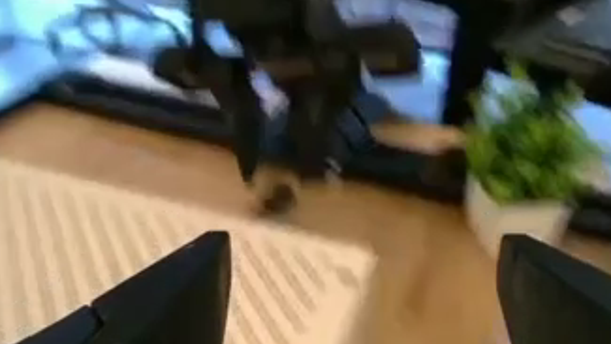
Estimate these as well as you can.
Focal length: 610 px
How far is the point at (151,125) from where the picture was taken? I need it in cm. A rough figure will do. Answer in a sentence.
The range from the camera to the point at (151,125) is 77 cm.
the depth at the point at (491,314)? I need it in cm. A rough figure will do. Answer in a sentence.
In camera coordinates, the point at (491,314) has a depth of 53 cm.
If I'm looking through this camera, how far away is the point at (59,27)? I need it in cm. A rough figure will do. Answer in a sentence.
Looking through the camera, the point at (59,27) is about 357 cm away.
What's the camera's distance to the point at (557,200)? I need it in cm. A rough figure will do. Answer in a sentence.
From the lens, the point at (557,200) is about 54 cm away.
